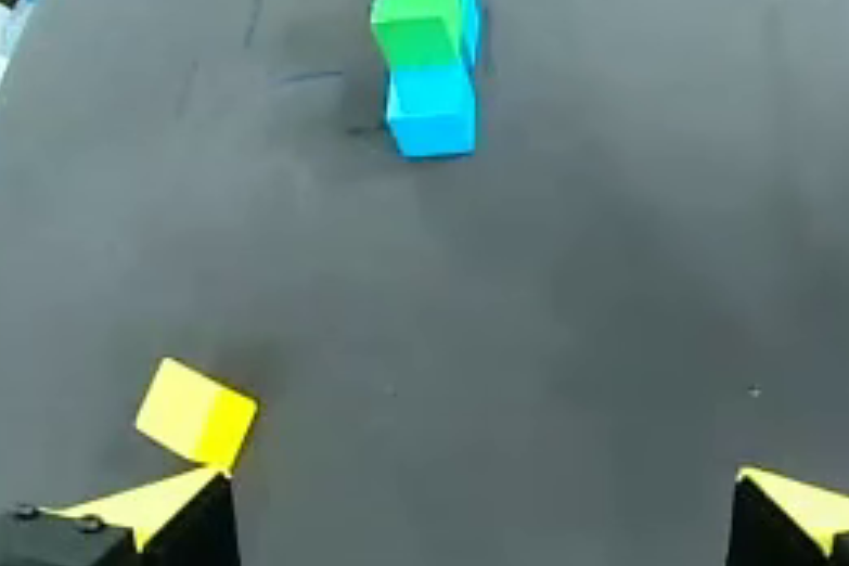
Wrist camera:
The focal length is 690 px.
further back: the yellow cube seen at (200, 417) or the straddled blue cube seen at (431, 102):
straddled blue cube
